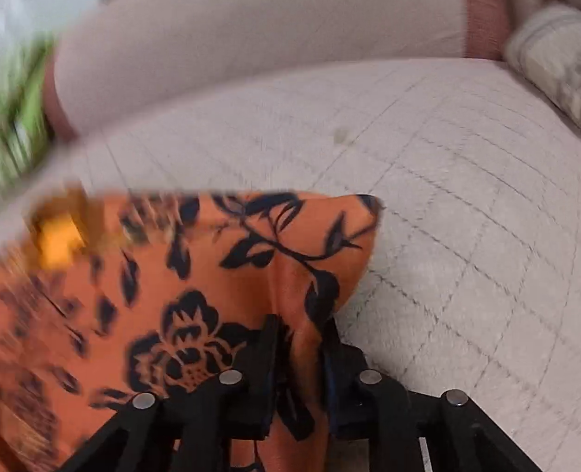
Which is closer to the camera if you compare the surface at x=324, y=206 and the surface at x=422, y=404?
surface at x=422, y=404
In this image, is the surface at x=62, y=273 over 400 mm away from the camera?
No
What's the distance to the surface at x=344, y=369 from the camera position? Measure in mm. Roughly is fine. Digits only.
82
